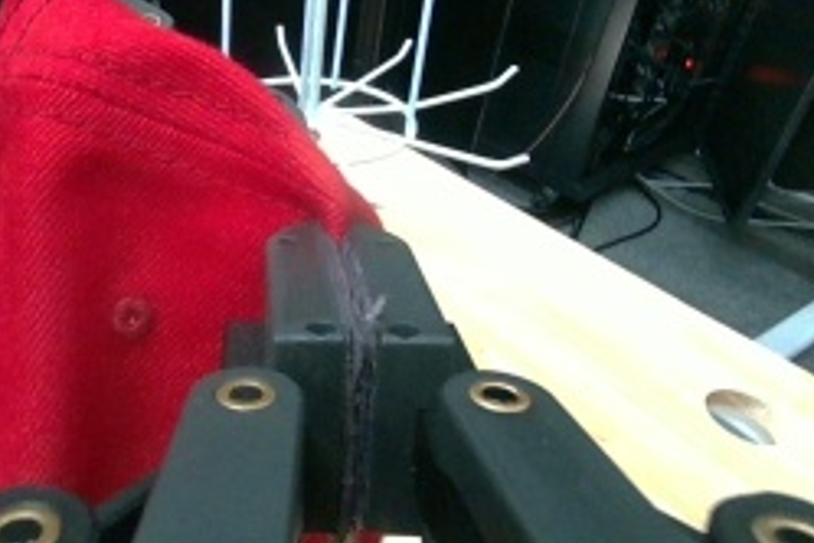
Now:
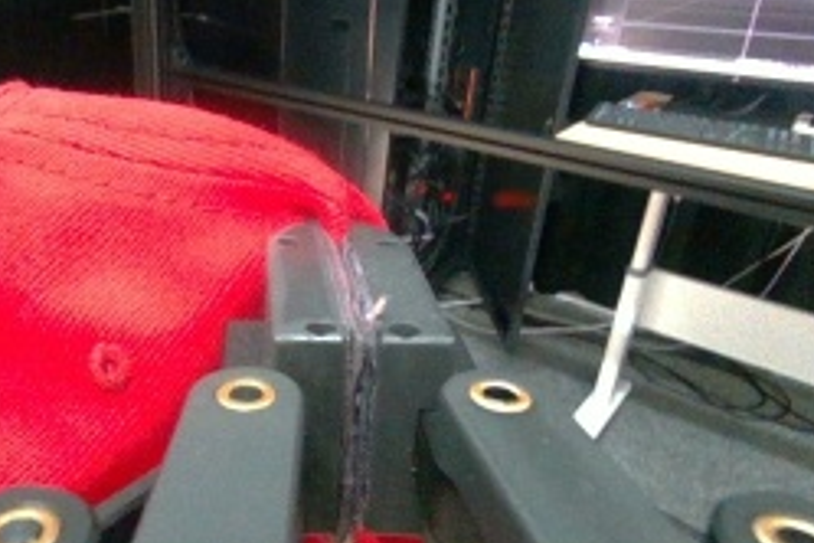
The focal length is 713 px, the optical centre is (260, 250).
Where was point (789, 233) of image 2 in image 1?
out of view
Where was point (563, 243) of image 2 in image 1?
out of view
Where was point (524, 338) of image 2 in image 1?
[752, 229]
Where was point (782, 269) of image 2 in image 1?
out of view
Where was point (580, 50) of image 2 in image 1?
out of view
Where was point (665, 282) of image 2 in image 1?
out of view
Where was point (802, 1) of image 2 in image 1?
out of view
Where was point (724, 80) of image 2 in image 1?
out of view
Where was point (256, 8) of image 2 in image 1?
out of view
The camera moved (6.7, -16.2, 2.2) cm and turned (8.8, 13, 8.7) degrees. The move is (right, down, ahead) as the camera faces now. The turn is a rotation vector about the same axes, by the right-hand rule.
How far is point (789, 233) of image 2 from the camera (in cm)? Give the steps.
Match in image 1: out of view, so can't triangulate
Estimated depth ≈ 166.5 cm
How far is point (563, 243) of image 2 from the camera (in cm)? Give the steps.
Match in image 1: out of view, so can't triangulate
Estimated depth ≈ 209.8 cm
